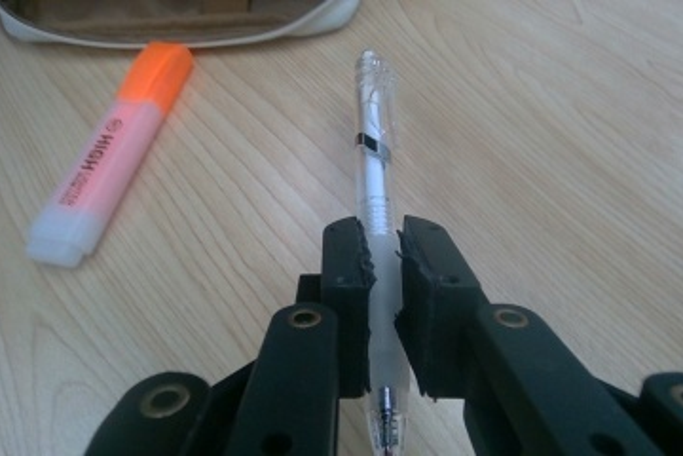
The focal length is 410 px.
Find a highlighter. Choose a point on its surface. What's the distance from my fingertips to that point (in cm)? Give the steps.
Where the fingertips would meet: at (377, 251), depth ~ 11.2 cm
Highlighter: at (69, 223), depth ~ 15.9 cm
Forward = object depth - fingertip depth = 15.9 - 11.2 = 4.7 cm
Right of the fingertips ~ -11.6 cm
Down from the fingertips ~ -0.8 cm
Total distance = sqrt(forward**2 + right**2 + down**2) = sqrt(4.7**2 + (-11.6)**2 + (-0.8)**2) = 12.5 cm
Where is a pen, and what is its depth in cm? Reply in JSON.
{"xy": [374, 71], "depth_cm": 14.5}
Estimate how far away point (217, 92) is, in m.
0.207
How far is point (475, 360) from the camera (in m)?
0.068
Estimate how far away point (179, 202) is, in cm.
17.7
